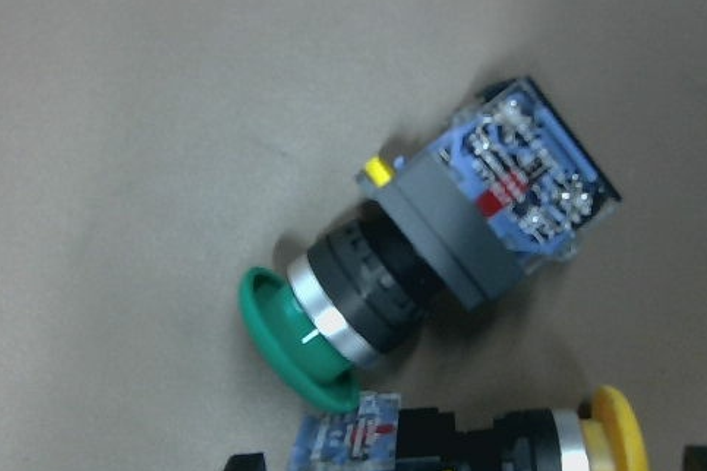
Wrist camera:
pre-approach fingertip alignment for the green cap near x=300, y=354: left by 1.5 in, then up by 1.2 in
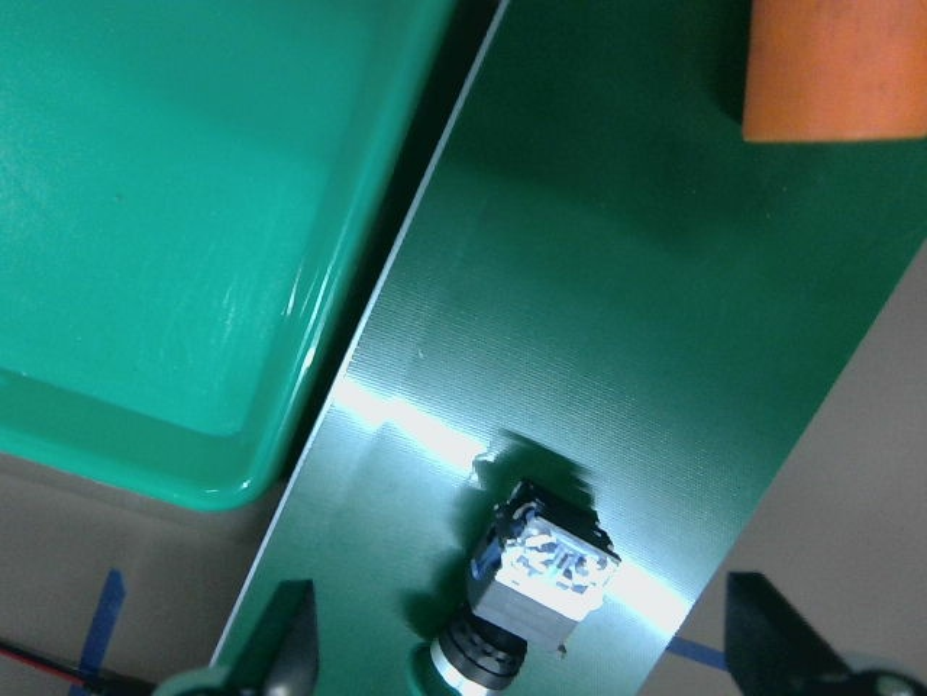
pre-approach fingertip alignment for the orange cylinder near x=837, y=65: right by 2.8 in, then up by 4.7 in
